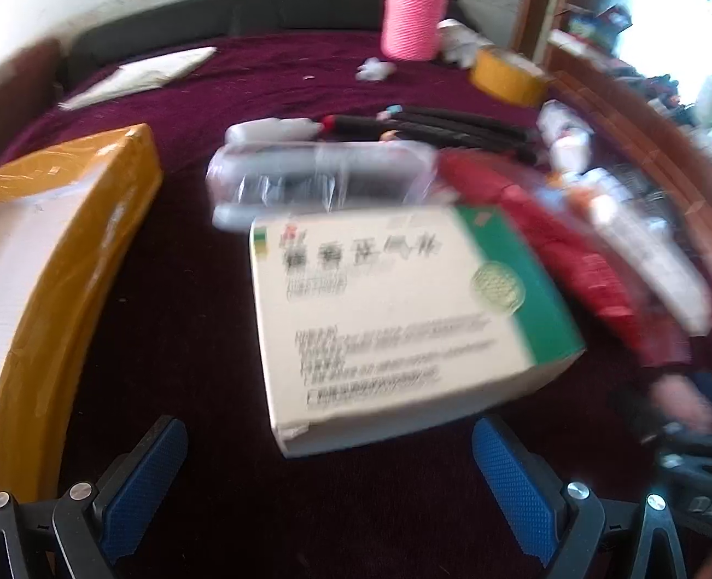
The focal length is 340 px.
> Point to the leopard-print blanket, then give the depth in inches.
No leopard-print blanket in this image
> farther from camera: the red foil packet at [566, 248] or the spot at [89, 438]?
red foil packet at [566, 248]
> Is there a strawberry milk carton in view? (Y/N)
N
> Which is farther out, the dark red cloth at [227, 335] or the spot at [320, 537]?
dark red cloth at [227, 335]
